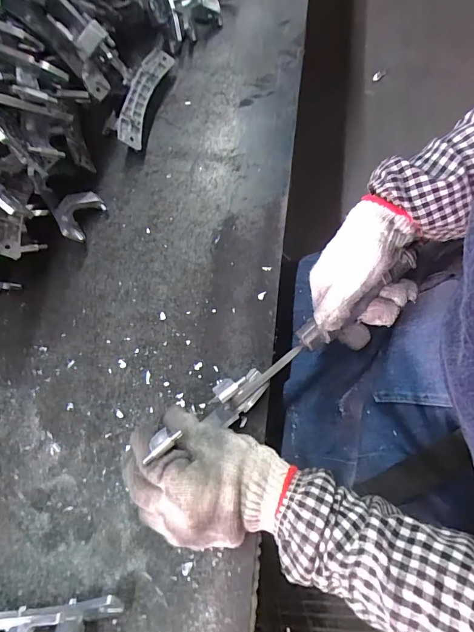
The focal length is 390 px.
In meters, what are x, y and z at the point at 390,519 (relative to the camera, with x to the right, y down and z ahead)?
(0.114, 0.152, 0.289)

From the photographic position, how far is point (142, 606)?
0.342 m

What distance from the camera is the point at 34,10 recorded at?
411 millimetres

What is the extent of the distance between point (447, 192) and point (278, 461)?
284 millimetres

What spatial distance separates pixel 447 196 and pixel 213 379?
286 millimetres

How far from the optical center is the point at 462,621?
24.1cm

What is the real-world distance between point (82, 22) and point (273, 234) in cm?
32.1

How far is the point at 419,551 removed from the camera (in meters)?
0.270

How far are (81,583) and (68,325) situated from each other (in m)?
0.249

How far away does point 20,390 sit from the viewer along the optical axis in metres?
0.411

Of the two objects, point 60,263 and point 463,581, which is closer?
point 463,581

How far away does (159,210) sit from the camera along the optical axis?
0.470 metres

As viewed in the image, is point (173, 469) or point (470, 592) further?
point (173, 469)

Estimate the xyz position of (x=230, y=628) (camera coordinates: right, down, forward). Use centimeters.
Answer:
(-0.6, 27.2, 33.8)

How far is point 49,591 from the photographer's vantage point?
34.7 cm

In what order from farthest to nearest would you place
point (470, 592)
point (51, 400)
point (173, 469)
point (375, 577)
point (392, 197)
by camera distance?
1. point (51, 400)
2. point (392, 197)
3. point (173, 469)
4. point (375, 577)
5. point (470, 592)

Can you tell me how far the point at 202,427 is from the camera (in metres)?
0.349

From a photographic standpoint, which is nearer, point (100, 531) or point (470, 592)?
point (470, 592)

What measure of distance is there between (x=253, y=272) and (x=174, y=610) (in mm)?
335

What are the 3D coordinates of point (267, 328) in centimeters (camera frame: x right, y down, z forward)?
(3.3, 1.4, 42.4)

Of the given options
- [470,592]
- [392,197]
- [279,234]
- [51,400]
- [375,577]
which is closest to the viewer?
[470,592]

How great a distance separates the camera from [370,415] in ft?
1.388

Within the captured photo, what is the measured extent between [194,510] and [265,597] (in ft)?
1.754
